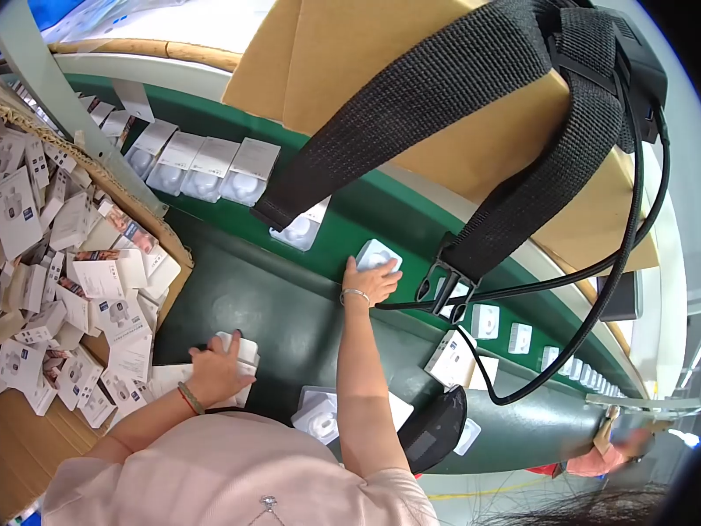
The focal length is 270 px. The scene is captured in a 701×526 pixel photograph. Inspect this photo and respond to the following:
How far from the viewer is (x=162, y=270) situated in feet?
1.373

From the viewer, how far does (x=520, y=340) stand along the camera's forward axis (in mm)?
675

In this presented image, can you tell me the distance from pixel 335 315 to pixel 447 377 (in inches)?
12.14

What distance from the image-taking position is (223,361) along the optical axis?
38.7 cm

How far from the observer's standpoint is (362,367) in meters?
0.375

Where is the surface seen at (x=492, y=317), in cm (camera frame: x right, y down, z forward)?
(38.9, 14.6, 64.8)

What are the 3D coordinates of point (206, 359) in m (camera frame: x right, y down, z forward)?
(-0.226, 0.155, 0.365)

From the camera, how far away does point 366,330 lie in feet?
1.400

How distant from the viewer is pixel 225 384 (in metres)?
0.358

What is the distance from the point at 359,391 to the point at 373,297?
21.5cm

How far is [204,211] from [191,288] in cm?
16.2

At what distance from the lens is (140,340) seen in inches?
13.78

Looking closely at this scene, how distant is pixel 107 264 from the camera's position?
0.992 feet

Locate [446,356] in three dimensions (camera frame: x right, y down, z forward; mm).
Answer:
(229, 216, 577)

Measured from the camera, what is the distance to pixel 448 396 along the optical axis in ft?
1.845

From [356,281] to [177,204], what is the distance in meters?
0.410

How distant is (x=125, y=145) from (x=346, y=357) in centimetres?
70.5
